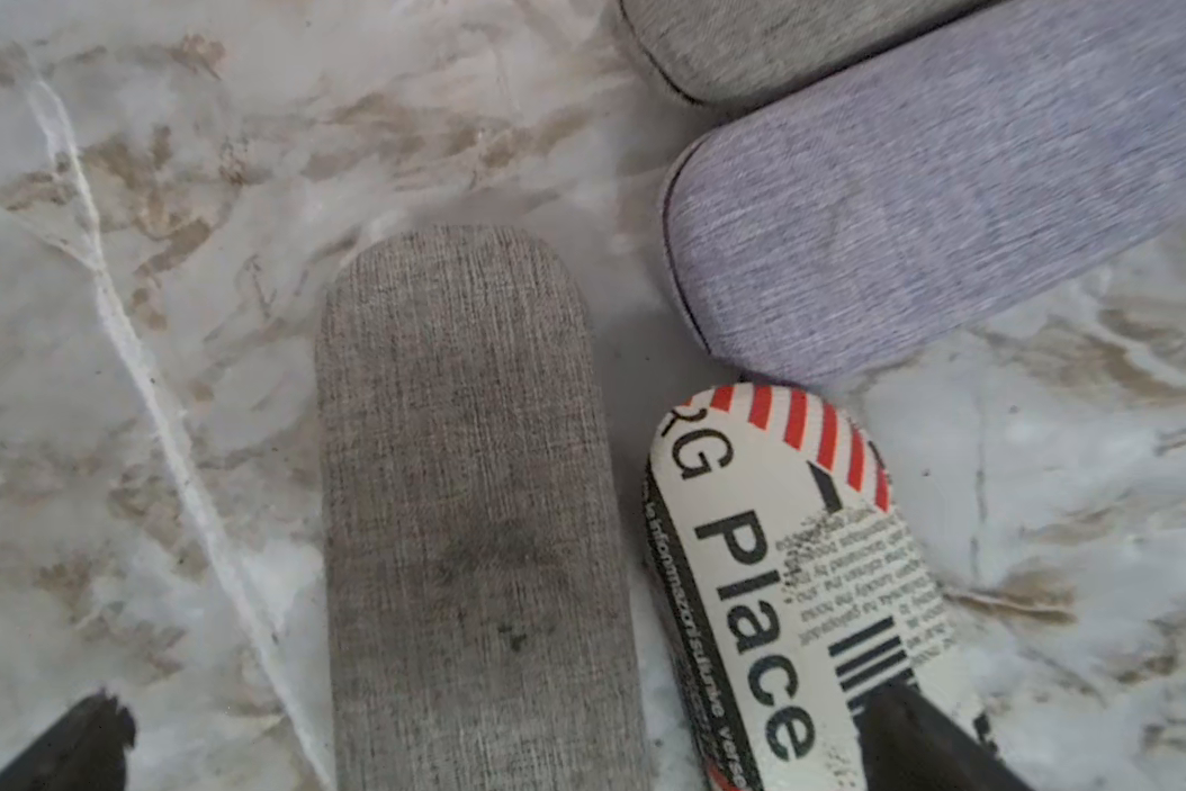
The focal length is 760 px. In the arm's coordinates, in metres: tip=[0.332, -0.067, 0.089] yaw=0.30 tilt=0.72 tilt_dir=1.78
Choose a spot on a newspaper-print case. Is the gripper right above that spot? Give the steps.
Newspaper-print case: pixel (778, 629)
Spot straight below the gripper: (470, 655)
Error right in the picture: about 0.059 m
Error up in the picture: about 0.004 m
Picture right, in the arm's axes = (cos(yaw), sin(yaw)) = (cos(0.30), sin(0.30)) = (0.955, 0.296)
Picture up, in the arm's axes = (-sin(yaw), cos(yaw)) = (-0.296, 0.955)
Move = error right * picture right + error up * picture up = 0.059 * (0.955, 0.296) + 0.004 * (-0.296, 0.955) = (0.055, 0.021) m
Target = tip + move = (0.332, -0.067) + (0.055, 0.021) = (0.387, -0.046) m
Length of the move = sqrt(0.055^2 + 0.021^2) = 0.059 m
Lined up (within 0.02 m)? 0.059 >= 0.02, so no
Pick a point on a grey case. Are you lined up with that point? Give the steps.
Grey case: pixel (475, 533)
Spot straight below the gripper: (470, 655)
Error right in the picture: about 0.001 m
Error up in the picture: about 0.021 m
Picture right, in the arm's axes = (cos(yaw), sin(yaw)) = (cos(0.30), sin(0.30)) = (0.955, 0.296)
Picture up, in the arm's axes = (-sin(yaw), cos(yaw)) = (-0.296, 0.955)
Move = error right * picture right + error up * picture up = 0.001 * (0.955, 0.296) + 0.021 * (-0.296, 0.955) = (-0.005, 0.020) m
Target = tip + move = (0.332, -0.067) + (-0.005, 0.020) = (0.327, -0.047) m
Length of the move = sqrt((-0.005)^2 + 0.020^2) = 0.021 m
Lined up (within 0.02 m)? 0.021 >= 0.02, so no
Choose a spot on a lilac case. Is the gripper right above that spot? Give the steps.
Lilac case: pixel (977, 161)
Spot straight below the gripper: (470, 655)
Error right in the picture: about 0.114 m
Error up in the picture: about 0.095 m
Picture right, in the arm's axes = (cos(yaw), sin(yaw)) = (cos(0.30), sin(0.30)) = (0.955, 0.296)
Picture up, in the arm's axes = (-sin(yaw), cos(yaw)) = (-0.296, 0.955)
Move = error right * picture right + error up * picture up = 0.114 * (0.955, 0.296) + 0.095 * (-0.296, 0.955) = (0.081, 0.124) m
Target = tip + move = (0.332, -0.067) + (0.081, 0.124) = (0.413, 0.057) m
Length of the move = sqrt(0.081^2 + 0.124^2) = 0.148 m
Lined up (within 0.02 m)? 0.148 >= 0.02, so no
